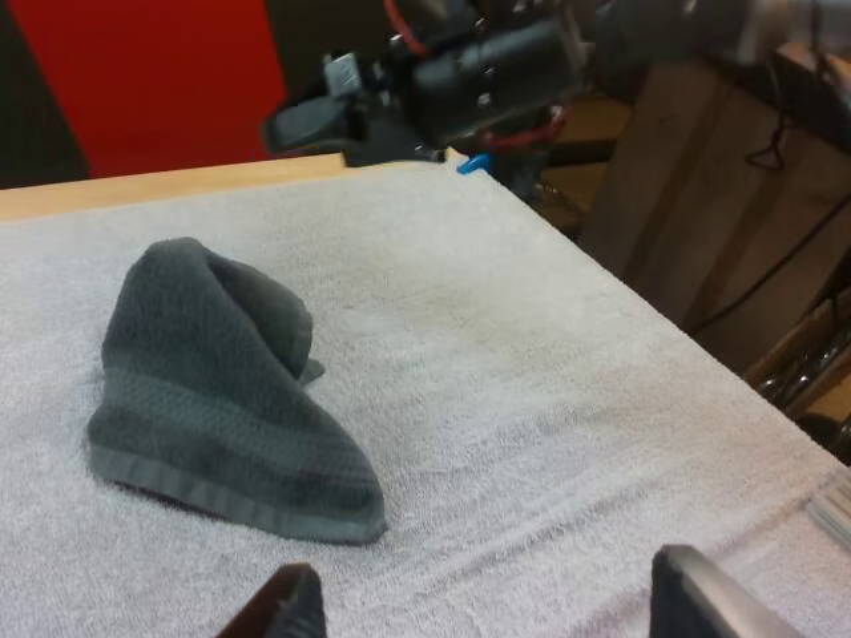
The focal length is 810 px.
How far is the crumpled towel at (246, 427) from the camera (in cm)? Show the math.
Real size ≈ 15.3 cm
Edges: (217, 516), (291, 293)
Size in pixels = √((291 − 217)² + (516 − 293)²) = 235 px
Depth = focal length × real size ÷ size in pixels = 810 × 15.3 ÷ 235 = 52.7 cm
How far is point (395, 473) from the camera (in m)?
0.533
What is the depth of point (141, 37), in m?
0.939
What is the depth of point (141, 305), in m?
0.462
